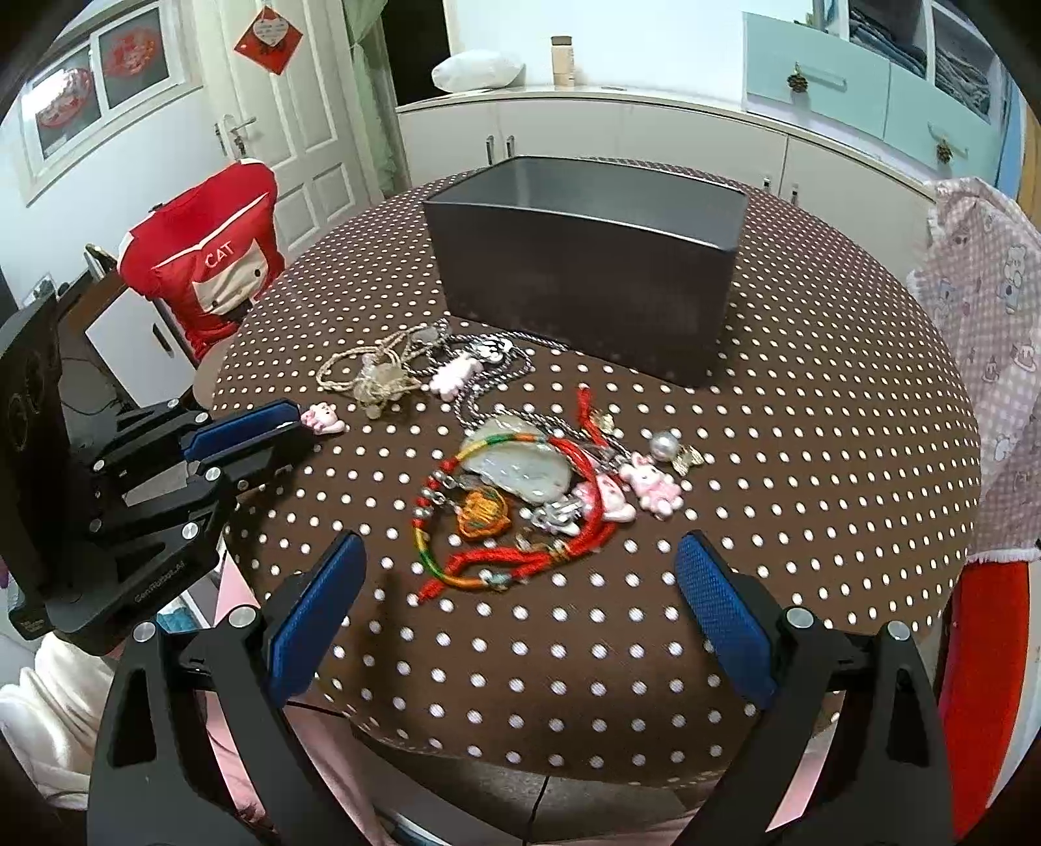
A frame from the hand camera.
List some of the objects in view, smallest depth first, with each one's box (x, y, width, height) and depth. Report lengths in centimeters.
1. red braided bracelet: [417, 437, 198, 166], 12.4 cm
2. pink pig figurine: [573, 474, 63, 49], 12.7 cm
3. pink pig figurine: [619, 453, 64, 66], 13.2 cm
4. pale jade pendant: [462, 414, 110, 91], 13.9 cm
5. black rectangular box: [424, 157, 324, 230], 13.9 cm
6. pink pig figurine: [429, 351, 54, 51], 17.1 cm
7. silver chain necklace: [411, 331, 219, 128], 18.2 cm
8. white cabinet: [619, 104, 168, 89], 64.7 cm
9. white cabinet: [498, 98, 134, 59], 81.1 cm
10. white cabinet: [399, 102, 105, 84], 100.9 cm

